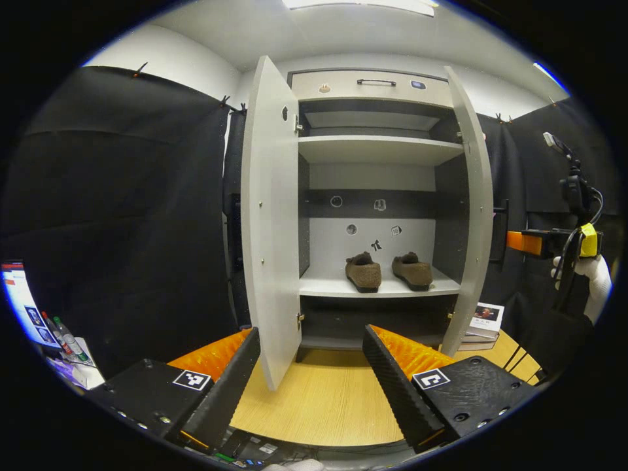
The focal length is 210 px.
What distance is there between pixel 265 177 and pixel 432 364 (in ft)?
1.07

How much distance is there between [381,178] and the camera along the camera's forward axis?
0.72 metres

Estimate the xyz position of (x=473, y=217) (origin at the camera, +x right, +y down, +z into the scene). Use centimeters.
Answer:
(41.3, -5.5, 42.7)

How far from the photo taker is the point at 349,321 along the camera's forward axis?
2.283 ft

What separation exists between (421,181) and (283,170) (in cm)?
57.0

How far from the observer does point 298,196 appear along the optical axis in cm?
59.1

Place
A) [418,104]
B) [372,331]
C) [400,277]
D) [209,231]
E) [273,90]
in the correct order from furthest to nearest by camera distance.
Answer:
[209,231] → [400,277] → [418,104] → [273,90] → [372,331]

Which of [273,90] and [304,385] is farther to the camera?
[304,385]

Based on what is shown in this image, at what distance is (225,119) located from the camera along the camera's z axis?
94.3cm

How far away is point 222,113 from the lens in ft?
2.98

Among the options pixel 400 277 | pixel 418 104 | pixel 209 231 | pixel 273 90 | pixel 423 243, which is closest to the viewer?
pixel 273 90

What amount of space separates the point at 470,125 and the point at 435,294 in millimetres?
521

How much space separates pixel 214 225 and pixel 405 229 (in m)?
0.92

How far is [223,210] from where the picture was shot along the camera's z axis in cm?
108.9

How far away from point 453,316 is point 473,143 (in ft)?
1.79

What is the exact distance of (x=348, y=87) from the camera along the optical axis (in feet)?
1.43

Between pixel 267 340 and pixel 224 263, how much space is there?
0.89 metres

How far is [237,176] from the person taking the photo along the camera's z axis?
1.05 m

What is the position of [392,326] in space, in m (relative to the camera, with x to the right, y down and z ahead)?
(0.279, 0.361, 0.637)

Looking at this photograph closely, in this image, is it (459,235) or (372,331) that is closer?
(372,331)

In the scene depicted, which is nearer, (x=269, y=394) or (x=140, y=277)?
(x=269, y=394)

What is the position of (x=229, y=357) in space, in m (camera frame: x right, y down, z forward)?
(-0.052, 0.084, 0.100)

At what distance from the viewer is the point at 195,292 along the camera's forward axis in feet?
2.97
